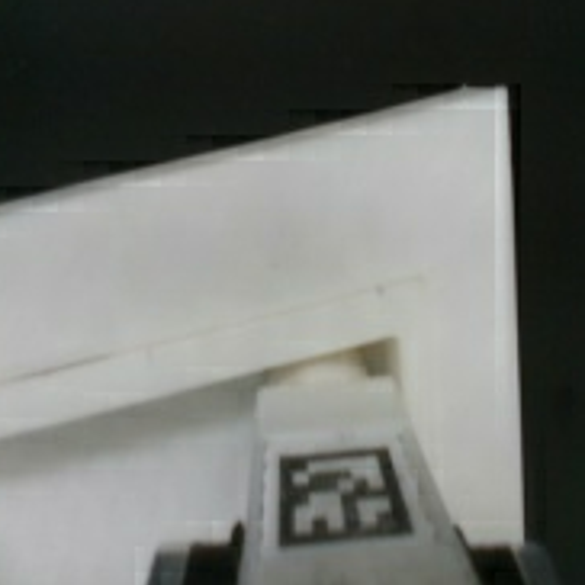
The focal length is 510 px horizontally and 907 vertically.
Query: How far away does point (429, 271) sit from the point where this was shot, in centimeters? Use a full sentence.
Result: In camera coordinates, point (429, 271) has a depth of 11.0 centimeters.
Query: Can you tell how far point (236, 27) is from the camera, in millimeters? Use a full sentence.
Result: In camera coordinates, point (236, 27) has a depth of 132 millimeters.
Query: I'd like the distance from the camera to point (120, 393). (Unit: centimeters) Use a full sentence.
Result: Looking through the camera, point (120, 393) is about 11.5 centimeters away.
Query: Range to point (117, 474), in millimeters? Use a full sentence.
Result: The z-distance from the camera to point (117, 474) is 146 millimeters.
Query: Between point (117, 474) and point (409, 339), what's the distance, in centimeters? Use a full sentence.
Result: The vector from point (117, 474) to point (409, 339) has a length of 8.6 centimeters.
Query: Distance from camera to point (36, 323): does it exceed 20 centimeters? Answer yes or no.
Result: no
